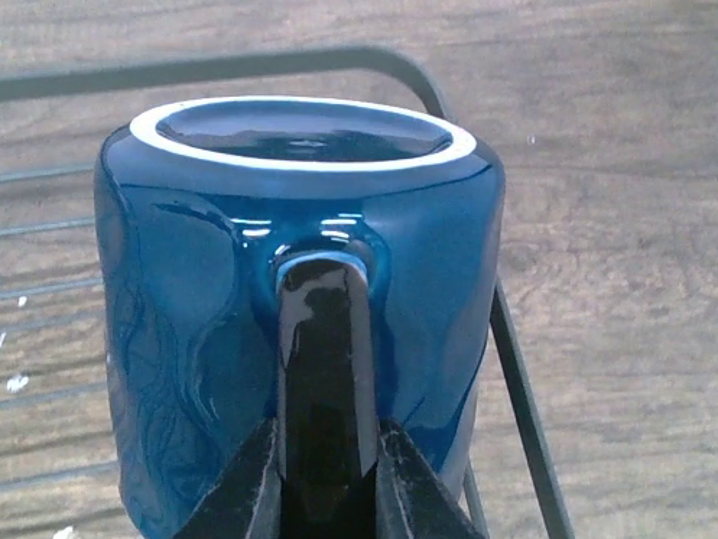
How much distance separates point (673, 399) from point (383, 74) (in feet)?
0.69

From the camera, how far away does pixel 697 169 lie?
305mm

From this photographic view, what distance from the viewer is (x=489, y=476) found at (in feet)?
0.78

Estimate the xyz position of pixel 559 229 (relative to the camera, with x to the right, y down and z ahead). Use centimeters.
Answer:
(9.8, -2.0, 28.4)

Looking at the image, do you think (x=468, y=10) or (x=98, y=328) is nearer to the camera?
(x=98, y=328)

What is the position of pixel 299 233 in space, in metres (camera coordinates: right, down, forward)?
(-0.010, -0.006, 0.095)

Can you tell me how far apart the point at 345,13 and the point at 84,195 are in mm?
179

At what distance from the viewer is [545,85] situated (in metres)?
0.32

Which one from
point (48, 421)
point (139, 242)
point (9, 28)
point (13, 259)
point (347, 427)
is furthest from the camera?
point (9, 28)

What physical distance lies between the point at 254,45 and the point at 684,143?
238mm

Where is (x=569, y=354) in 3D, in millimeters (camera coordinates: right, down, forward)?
(94, 38, 261)

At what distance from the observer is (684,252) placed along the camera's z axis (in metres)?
0.29

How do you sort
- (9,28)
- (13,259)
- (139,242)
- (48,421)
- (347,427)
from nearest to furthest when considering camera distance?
(347,427)
(139,242)
(48,421)
(13,259)
(9,28)

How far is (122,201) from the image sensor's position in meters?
0.10

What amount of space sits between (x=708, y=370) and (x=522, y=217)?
10.6cm

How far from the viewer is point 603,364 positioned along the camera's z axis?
26.1cm

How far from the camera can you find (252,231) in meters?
0.10

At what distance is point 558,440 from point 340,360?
0.645ft

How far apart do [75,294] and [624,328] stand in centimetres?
25.1

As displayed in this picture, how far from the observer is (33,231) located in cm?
25.3

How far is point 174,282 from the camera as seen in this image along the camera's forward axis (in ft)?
0.32

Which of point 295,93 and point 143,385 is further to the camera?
point 295,93

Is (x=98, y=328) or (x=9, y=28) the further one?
(x=9, y=28)
